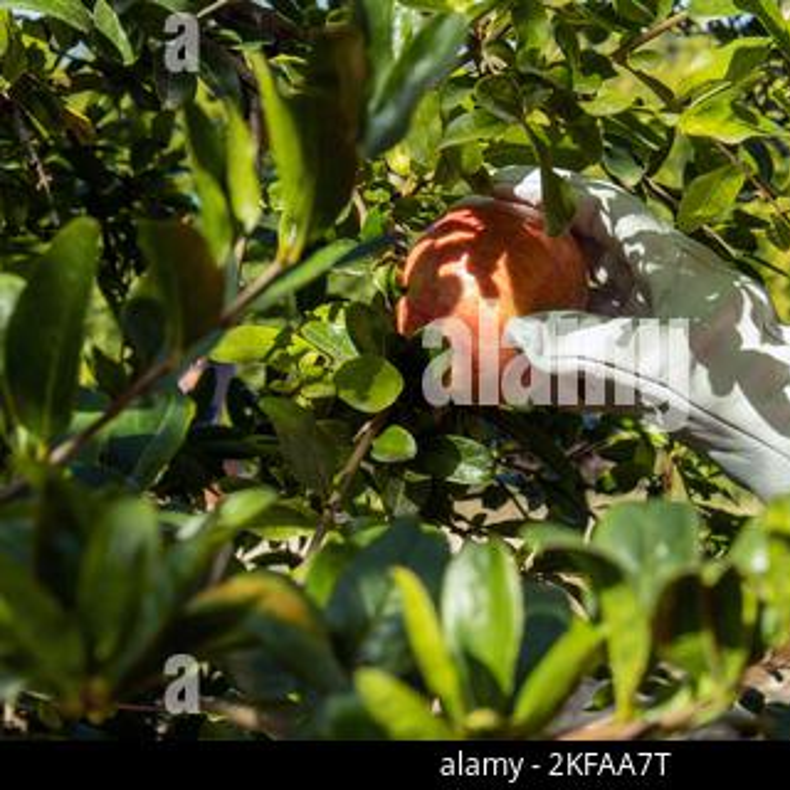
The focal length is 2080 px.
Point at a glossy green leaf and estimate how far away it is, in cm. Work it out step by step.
Pixel: (314, 137)
Edge pixels: (297, 260), (332, 30)
Apparent size = √((332 - 297)² + (260 - 30)²) = 233 px
Real size ≈ 6.5 cm
Depth = focal length × real size / apparent size = 2080 × 6.5 / 233 = 58.0 cm
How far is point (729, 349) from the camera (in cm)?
94.5
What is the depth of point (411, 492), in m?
0.908
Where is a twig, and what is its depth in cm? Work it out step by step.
Pixel: (346, 480)
Edge pixels: (307, 556), (381, 413)
Apparent size = √((381 - 307)² + (556 - 413)²) = 161 px
Real size ≈ 6.8 cm
Depth = focal length × real size / apparent size = 2080 × 6.8 / 161 = 87.9 cm
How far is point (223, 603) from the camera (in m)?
0.547
